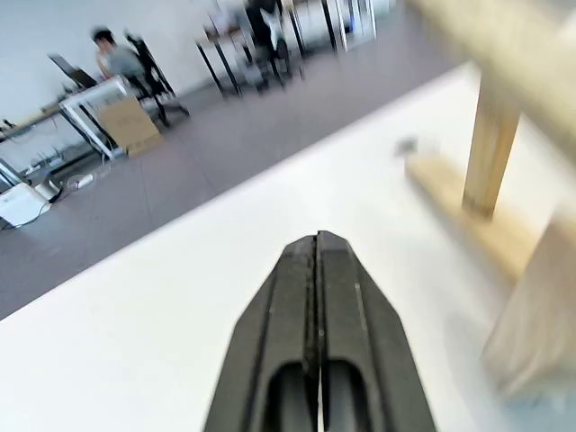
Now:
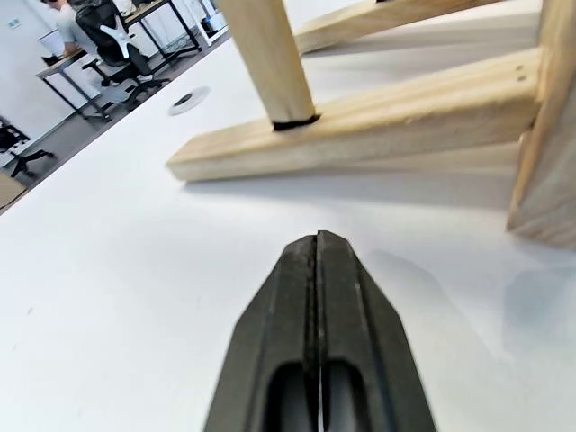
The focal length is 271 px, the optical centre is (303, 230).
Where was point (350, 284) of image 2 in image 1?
on the gripper
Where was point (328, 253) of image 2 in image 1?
on the gripper
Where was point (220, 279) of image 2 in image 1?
out of view
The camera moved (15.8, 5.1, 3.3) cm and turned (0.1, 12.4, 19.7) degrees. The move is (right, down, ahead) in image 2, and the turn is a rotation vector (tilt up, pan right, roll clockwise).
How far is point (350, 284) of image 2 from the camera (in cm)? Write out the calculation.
In image 1: it moves with the camera, so can't triangulate
Estimated depth ≈ 6.5 cm
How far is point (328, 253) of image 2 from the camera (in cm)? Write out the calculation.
In image 1: it moves with the camera, so can't triangulate
Estimated depth ≈ 7.3 cm
